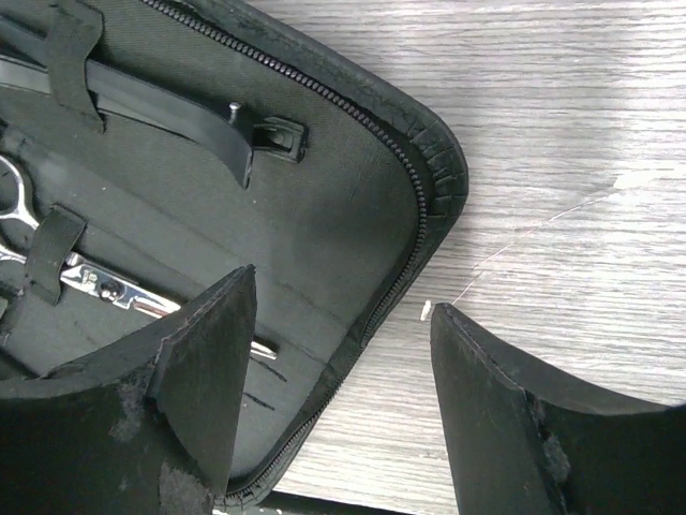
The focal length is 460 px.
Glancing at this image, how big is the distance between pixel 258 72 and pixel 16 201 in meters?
0.122

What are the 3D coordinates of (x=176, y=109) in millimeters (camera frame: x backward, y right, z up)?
(-144, -52, 46)

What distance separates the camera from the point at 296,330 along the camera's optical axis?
0.607ft

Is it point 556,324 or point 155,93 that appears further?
point 556,324

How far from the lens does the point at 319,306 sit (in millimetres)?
180

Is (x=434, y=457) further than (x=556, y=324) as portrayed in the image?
Yes

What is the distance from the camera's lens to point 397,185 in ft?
0.503

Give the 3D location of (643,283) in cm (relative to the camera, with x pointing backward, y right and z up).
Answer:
(-15.9, 10.5, -0.9)

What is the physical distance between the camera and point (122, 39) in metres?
0.142

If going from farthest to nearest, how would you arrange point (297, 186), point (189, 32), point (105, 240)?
1. point (105, 240)
2. point (297, 186)
3. point (189, 32)

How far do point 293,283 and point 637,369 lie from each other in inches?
5.16

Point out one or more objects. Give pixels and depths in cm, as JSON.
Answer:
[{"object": "scissors", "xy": [91, 278], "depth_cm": 19.1}, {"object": "open case", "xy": [340, 215], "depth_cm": 16.3}, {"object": "long black clip", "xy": [158, 102], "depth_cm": 14.5}]

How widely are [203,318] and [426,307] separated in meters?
0.094

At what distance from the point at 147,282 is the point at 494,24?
0.161 metres

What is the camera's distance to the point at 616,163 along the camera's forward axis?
152 millimetres

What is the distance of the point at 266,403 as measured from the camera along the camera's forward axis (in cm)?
19.5

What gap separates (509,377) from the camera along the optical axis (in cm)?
8.4

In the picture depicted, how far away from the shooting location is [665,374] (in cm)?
16.6
